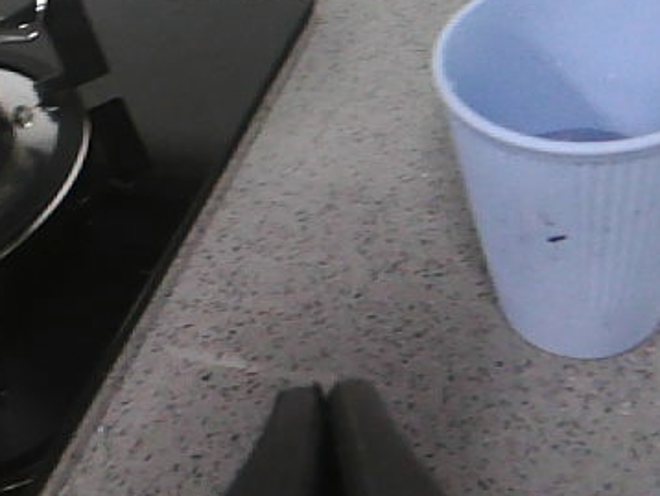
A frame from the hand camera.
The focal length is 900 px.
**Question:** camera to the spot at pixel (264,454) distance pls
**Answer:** I'd estimate 94 mm.

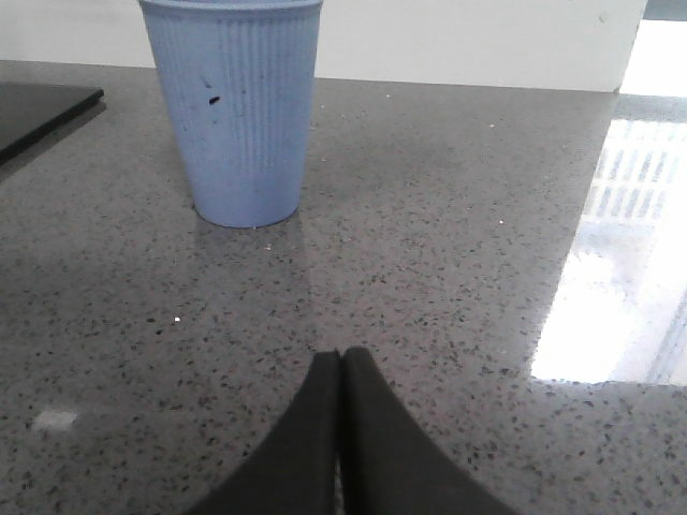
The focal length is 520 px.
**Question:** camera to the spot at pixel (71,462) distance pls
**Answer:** I'd estimate 157 mm.

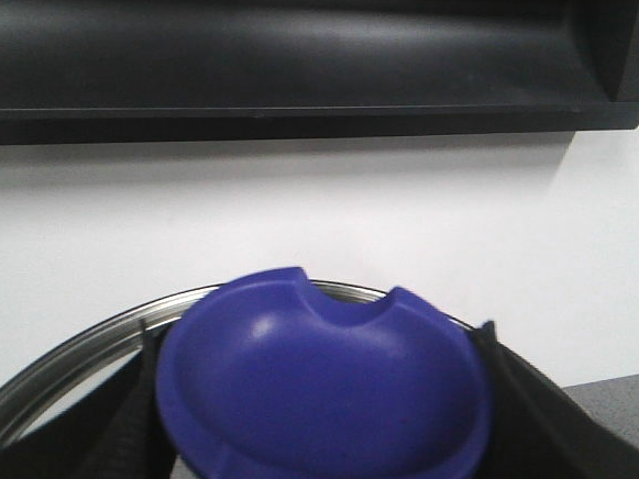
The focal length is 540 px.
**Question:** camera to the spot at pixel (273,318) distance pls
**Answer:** I'd estimate 115 mm.

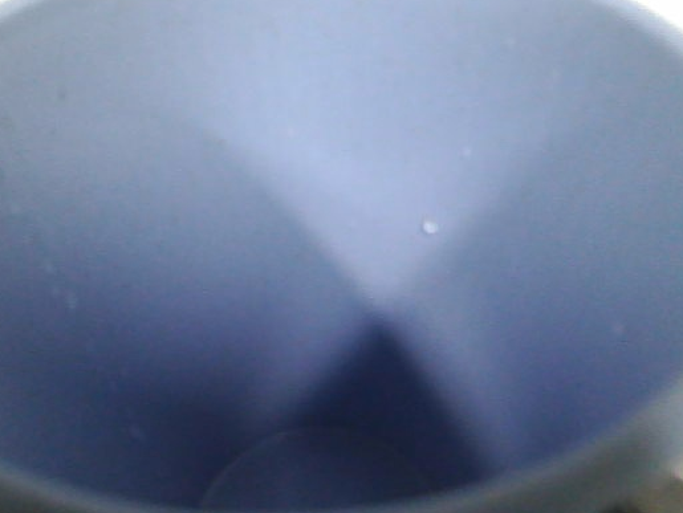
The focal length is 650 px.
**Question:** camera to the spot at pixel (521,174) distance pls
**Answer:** I'd estimate 90 mm.

